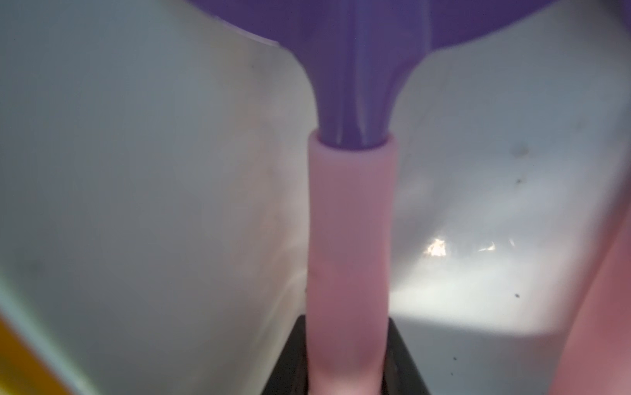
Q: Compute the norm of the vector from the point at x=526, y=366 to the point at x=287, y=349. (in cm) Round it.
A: 10
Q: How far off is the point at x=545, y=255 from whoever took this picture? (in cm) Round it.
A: 8
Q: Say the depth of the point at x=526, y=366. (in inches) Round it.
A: 4
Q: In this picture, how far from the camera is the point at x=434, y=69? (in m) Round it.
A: 0.06
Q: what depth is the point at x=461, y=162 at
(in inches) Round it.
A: 3
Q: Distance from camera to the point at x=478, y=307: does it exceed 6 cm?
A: Yep.
